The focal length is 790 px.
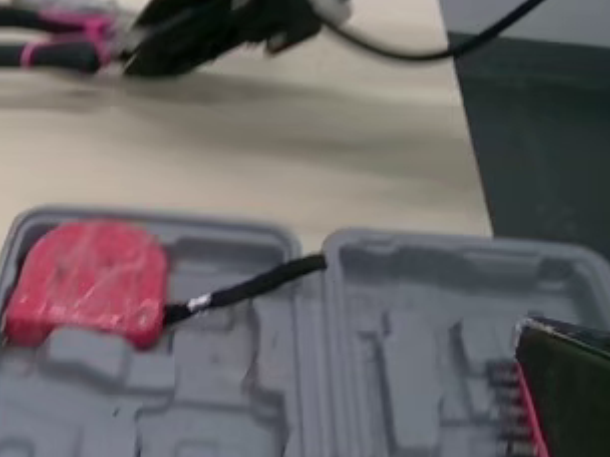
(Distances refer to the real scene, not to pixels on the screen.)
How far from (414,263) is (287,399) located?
3.56 inches

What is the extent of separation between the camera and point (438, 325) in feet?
1.040

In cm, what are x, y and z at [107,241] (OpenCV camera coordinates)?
(-7.7, 0.5, 30.3)

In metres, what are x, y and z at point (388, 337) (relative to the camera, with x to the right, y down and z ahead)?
(0.029, 0.040, 0.295)

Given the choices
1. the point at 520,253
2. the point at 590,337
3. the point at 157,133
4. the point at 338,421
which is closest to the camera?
the point at 590,337

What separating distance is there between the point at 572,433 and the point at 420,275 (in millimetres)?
242

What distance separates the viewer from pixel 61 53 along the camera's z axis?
40.3cm

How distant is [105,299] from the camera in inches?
11.10

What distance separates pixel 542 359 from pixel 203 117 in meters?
0.334

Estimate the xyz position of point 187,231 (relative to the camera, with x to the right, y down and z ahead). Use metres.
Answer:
(-0.049, 0.001, 0.323)

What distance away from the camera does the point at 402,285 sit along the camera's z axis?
13.09 inches

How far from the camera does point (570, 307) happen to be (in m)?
0.336

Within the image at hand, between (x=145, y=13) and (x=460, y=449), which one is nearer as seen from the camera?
(x=460, y=449)

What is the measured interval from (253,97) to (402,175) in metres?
0.093

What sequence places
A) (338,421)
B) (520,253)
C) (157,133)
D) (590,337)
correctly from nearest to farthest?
(590,337) → (338,421) → (520,253) → (157,133)

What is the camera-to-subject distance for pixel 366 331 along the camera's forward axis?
0.988 ft

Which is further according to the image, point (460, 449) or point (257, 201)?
point (257, 201)

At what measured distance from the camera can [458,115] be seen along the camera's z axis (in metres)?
0.440

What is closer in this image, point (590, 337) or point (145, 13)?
point (590, 337)

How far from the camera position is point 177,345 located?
29.1cm

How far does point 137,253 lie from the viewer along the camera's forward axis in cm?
30.0

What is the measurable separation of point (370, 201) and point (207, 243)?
0.094m

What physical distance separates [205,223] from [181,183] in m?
0.055
